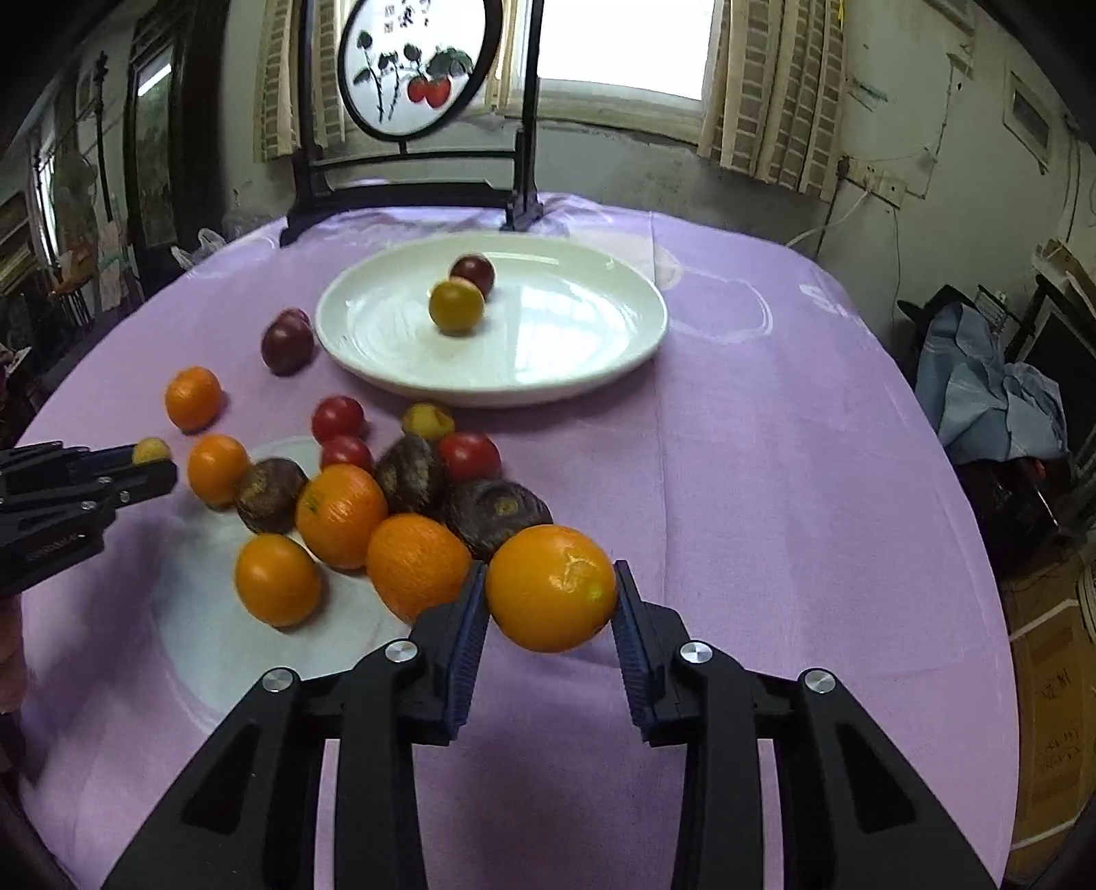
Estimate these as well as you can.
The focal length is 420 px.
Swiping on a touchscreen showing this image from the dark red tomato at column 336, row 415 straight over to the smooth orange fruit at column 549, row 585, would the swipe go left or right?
right
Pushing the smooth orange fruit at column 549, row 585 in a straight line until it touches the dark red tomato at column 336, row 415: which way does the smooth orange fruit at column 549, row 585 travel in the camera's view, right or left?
left
